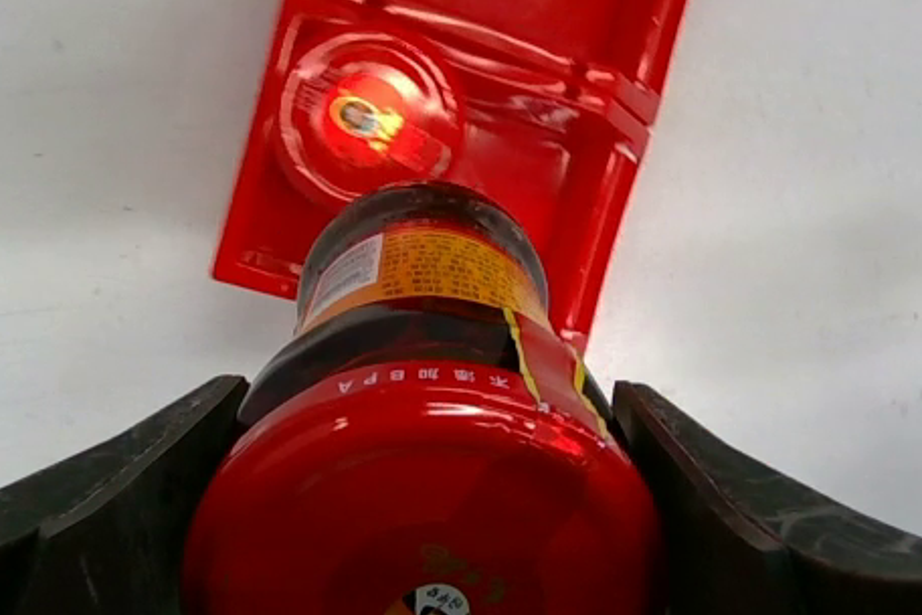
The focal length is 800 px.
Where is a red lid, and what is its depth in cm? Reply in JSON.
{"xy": [423, 581], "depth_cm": 10.2}
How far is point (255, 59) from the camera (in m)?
0.387
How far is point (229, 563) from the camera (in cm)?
10.0
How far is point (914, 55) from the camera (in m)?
0.438
